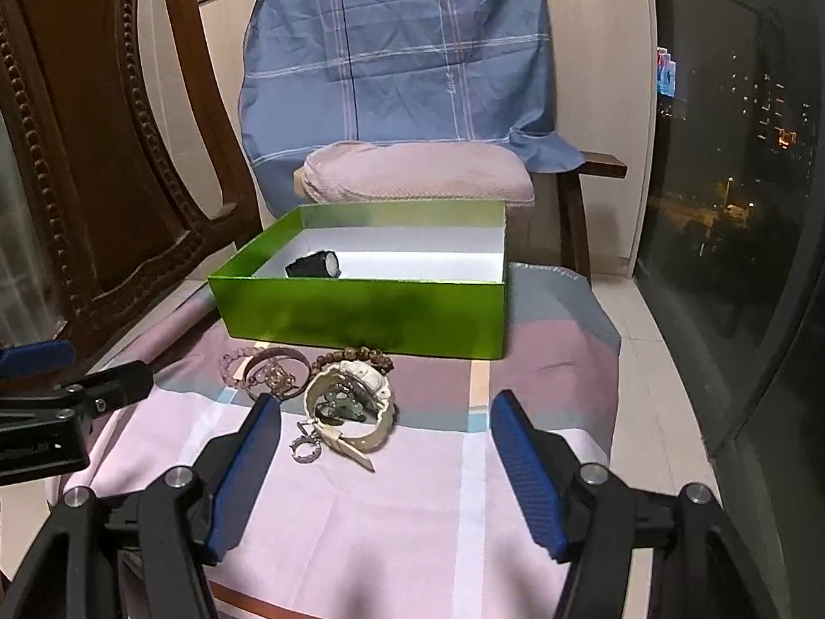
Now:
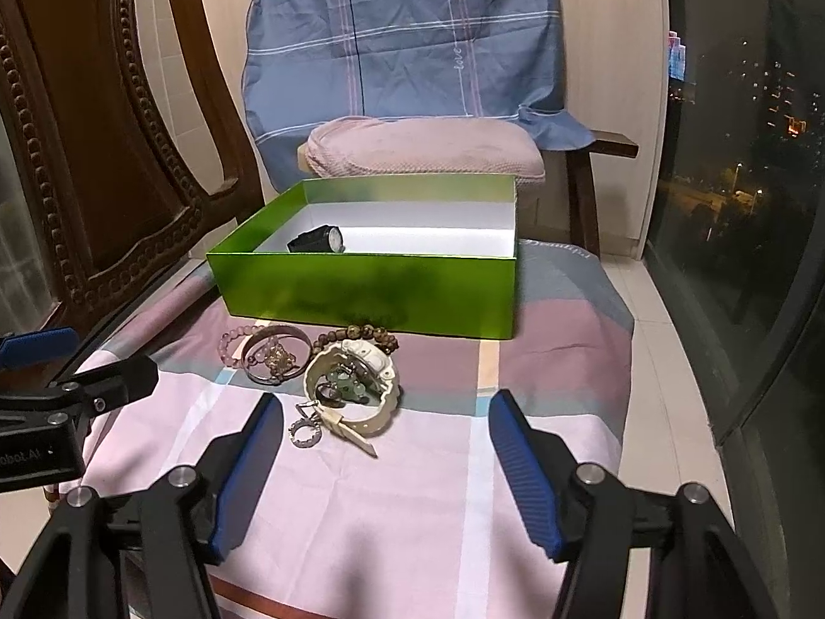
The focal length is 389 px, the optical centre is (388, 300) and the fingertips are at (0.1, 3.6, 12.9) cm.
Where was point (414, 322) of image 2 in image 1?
[408, 344]
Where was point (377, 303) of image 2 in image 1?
[373, 326]
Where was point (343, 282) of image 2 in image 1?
[339, 305]
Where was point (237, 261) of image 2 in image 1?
[237, 285]
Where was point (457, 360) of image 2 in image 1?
[449, 380]
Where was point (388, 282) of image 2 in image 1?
[383, 306]
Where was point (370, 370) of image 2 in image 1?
[366, 390]
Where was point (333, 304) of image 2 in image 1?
[330, 327]
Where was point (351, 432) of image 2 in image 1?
[350, 448]
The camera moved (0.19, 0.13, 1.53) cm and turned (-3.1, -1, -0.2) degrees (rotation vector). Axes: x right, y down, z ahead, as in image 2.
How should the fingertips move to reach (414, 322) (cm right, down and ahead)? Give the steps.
Match in image 1: (408, 344)
Lens distortion: small
Without the rotation = (408, 344) rotated by (3.1, 1, 0.2) degrees = (415, 323)
Disparity in x = 415 - 414 = 1 px, too small to triangulate
Depth by eye: about 31.0 cm
Right of the camera = (x - centre x) * depth / focal length = (414 - 388) * 31.0 / 389 = 2.1 cm
Down from the camera = (y - centre y) * depth / focal length = (322 - 300) * 31.0 / 389 = 1.8 cm
Offset = (right, down, depth) - fingertips = (2.1, 1.8, 31.0) - (0.1, 3.6, 12.9) = (2.0, -1.8, 18.1) cm
Between the fingers? no
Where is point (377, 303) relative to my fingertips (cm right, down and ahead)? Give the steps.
Match in image 1: (373, 326)
Lens distortion: small
Without the rotation = (373, 326) rotated by (3.1, 1, 0.2) degrees = (380, 305)
Disparity in x = 380 - 377 = 3 px, too small to triangulate
Depth by eye: about 30.9 cm
Right of the camera = (x - centre x) * depth / focal length = (377 - 388) * 30.9 / 389 = -0.9 cm
Down from the camera = (y - centre y) * depth / focal length = (303 - 300) * 30.9 / 389 = 0.2 cm
Offset = (right, down, depth) - fingertips = (-0.9, 0.2, 30.9) - (0.1, 3.6, 12.9) = (-1.0, -3.4, 18.0) cm
Between the fingers? no
